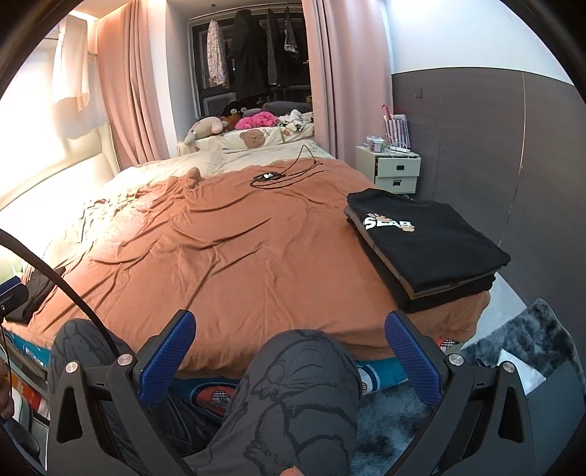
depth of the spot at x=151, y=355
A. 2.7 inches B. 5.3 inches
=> A
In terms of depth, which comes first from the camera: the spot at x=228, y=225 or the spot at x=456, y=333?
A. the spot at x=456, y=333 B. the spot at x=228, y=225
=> A
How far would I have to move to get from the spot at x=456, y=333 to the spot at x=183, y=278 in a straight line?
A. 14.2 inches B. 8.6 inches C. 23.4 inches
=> A
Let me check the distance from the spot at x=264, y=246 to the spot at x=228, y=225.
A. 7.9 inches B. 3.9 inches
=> B
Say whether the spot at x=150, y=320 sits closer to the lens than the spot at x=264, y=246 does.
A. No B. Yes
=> B
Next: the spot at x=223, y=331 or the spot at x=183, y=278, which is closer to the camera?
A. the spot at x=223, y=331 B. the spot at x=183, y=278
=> A
